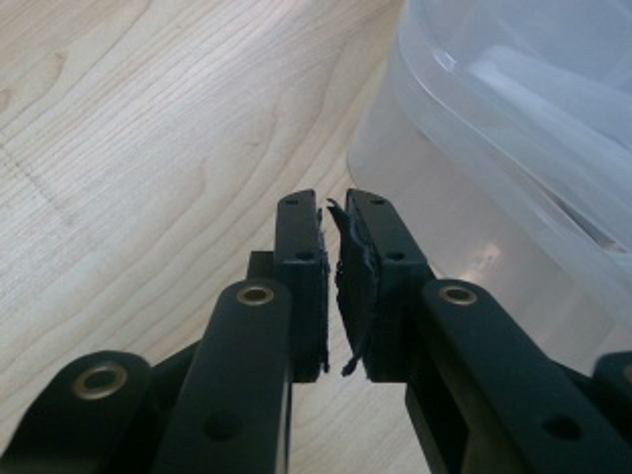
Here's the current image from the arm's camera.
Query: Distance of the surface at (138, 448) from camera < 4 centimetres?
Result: No.
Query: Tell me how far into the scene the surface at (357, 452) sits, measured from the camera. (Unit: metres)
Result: 0.214
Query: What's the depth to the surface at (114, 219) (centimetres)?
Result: 21.8
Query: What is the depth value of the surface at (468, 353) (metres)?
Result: 0.062
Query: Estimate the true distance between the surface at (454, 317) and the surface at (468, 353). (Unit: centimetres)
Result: 0.9
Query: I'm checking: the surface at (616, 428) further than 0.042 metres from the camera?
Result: Yes.
